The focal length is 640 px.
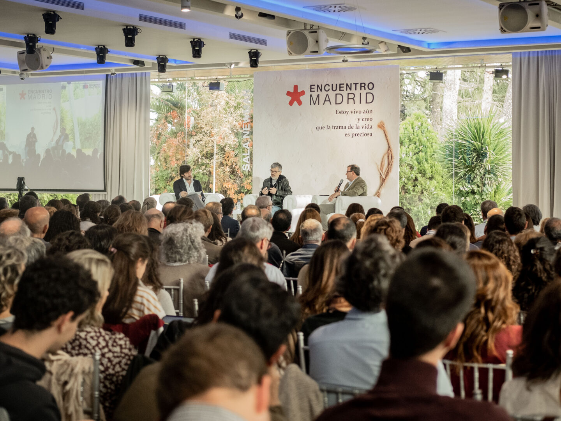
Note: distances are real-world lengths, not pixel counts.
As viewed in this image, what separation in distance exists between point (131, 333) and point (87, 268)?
1.28 feet

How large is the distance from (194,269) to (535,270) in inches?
80.7

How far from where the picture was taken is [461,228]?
4.01 metres

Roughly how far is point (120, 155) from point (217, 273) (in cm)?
1024

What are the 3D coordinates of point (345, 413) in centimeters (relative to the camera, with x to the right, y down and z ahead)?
(12, 38, 120)

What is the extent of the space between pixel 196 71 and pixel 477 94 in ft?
18.3

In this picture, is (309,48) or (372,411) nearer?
(372,411)

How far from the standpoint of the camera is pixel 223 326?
3.73 feet

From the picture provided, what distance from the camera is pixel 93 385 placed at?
2118 millimetres

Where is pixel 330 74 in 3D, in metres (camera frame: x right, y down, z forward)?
(0.88, -2.39, 11.30)

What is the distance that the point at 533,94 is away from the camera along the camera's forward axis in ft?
32.9

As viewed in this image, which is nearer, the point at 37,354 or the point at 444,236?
the point at 37,354

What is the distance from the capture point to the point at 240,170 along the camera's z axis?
48.0 feet

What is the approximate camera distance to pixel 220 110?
1470 centimetres

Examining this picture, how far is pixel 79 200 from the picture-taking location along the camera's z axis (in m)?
8.44

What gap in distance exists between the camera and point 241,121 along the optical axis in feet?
48.0

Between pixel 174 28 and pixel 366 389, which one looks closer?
pixel 366 389

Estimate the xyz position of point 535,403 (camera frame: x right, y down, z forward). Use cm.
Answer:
(72, 54, 180)

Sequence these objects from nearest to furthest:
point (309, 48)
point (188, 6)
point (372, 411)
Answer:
point (372, 411) → point (188, 6) → point (309, 48)

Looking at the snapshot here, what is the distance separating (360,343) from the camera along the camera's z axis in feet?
6.73

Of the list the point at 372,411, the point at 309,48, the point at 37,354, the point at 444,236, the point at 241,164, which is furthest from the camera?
the point at 241,164

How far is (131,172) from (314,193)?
3.86 metres

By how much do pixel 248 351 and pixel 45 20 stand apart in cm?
790
